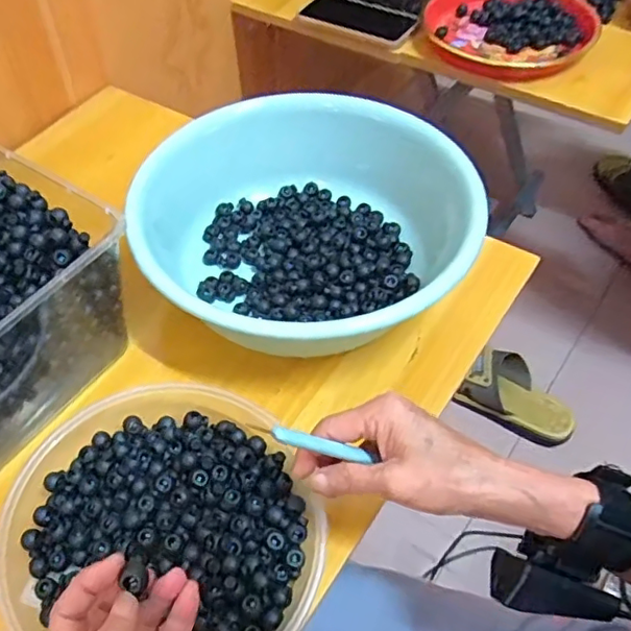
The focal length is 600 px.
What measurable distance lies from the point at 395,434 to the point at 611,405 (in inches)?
34.72

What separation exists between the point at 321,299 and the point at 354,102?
203mm

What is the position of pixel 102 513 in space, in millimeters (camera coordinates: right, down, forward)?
(-157, 146, 412)

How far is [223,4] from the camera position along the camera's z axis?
0.922m

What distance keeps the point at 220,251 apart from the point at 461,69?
0.423 metres

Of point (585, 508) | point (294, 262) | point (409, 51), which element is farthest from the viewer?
point (409, 51)

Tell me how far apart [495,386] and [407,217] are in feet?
1.680

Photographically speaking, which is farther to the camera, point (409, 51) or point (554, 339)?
point (554, 339)

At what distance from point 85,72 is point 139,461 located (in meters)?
0.550

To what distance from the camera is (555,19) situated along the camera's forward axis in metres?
0.857

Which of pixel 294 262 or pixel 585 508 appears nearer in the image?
pixel 585 508

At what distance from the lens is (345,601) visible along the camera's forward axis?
18.28 inches

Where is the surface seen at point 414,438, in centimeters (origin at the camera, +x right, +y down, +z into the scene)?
(5.7, 7.3, 35.6)

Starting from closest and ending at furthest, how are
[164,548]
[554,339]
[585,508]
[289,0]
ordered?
[585,508] → [164,548] → [289,0] → [554,339]

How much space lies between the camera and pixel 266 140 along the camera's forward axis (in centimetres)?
62.7

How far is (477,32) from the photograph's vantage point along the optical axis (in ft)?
2.852

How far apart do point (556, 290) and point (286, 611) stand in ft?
3.334

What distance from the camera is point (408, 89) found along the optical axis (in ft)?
3.604

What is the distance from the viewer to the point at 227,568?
1.267 feet

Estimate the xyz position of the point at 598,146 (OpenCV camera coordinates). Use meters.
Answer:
(0.607, -0.363, 1.440)

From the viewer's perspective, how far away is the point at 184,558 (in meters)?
0.396

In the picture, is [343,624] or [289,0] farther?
[289,0]

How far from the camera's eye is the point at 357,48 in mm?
884
